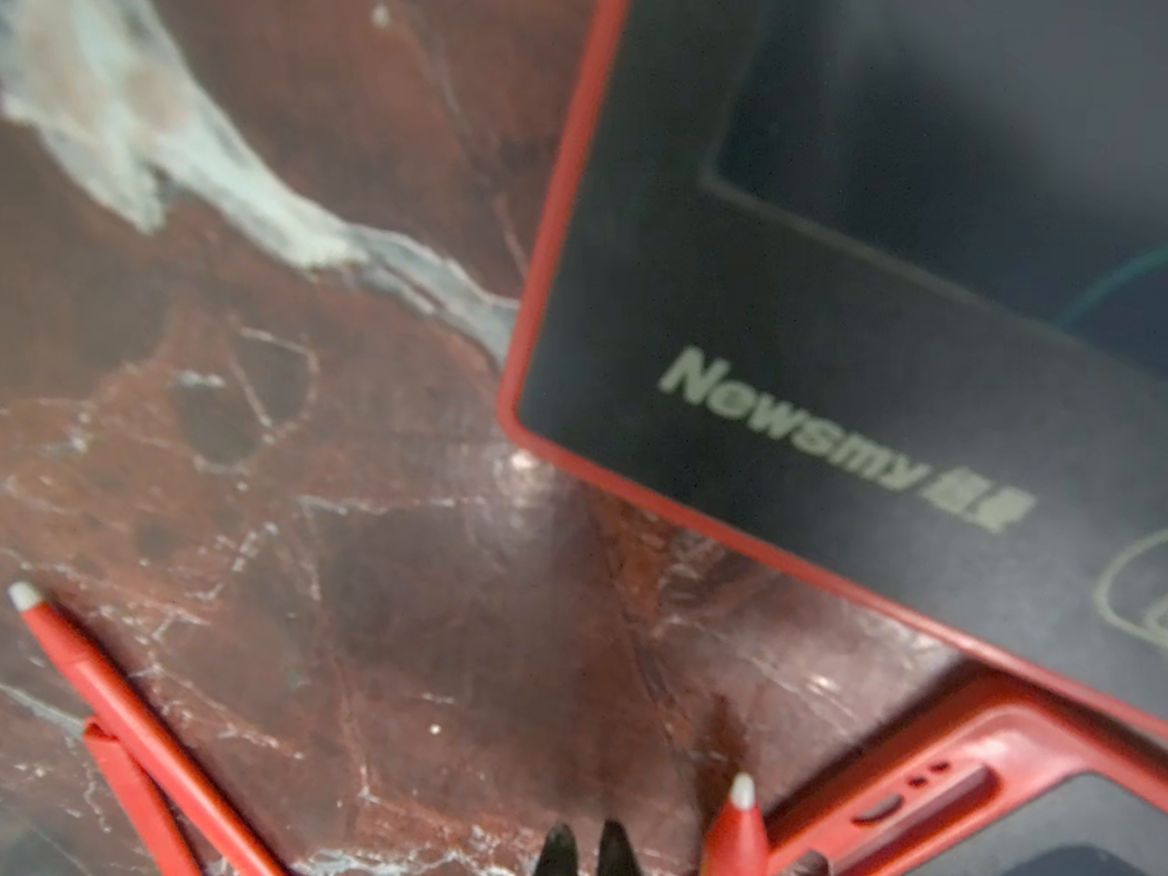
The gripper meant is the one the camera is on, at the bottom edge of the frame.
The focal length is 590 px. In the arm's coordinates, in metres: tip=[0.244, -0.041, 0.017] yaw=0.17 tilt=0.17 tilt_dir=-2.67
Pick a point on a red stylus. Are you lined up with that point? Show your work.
Red stylus: at (130, 723)
Spot straight below the gripper: (590, 813)
Error right in the picture ≈ -0.085 m
Error up in the picture ≈ 0.006 m
Picture right, in the arm's axes = (cos(yaw), sin(yaw)) = (cos(0.17), sin(0.17)) = (0.986, 0.169)
Picture up, in the arm's axes = (-sin(yaw), cos(yaw)) = (-0.169, 0.986)
Move = error right · picture right + error up · picture up = -0.085 · (0.986, 0.169) + 0.006 · (-0.169, 0.986) = (-0.085, -0.008) m
New position = tip + move = (0.244, -0.041) + (-0.085, -0.008) = (0.159, -0.049) m
Length of the move = √((-0.085)² + (-0.008)²) = 0.085 m
Lined up (within 0.02 m)? 0.085 ≥ 0.02, so no
